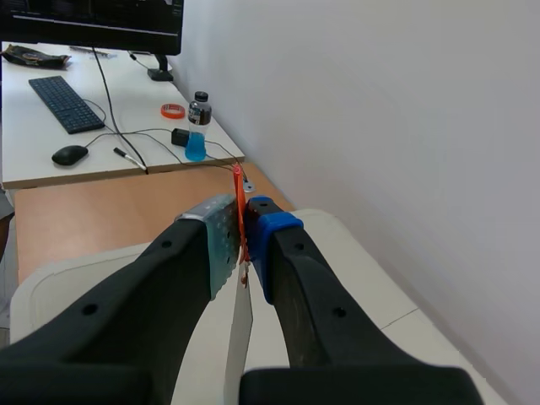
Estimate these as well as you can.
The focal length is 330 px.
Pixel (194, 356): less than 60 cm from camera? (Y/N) Y.
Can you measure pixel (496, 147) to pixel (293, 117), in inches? 21.4 in.
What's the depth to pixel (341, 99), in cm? 80.0 cm.
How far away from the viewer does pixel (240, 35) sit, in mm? 1105 mm.
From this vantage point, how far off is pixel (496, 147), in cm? 54.5 cm.
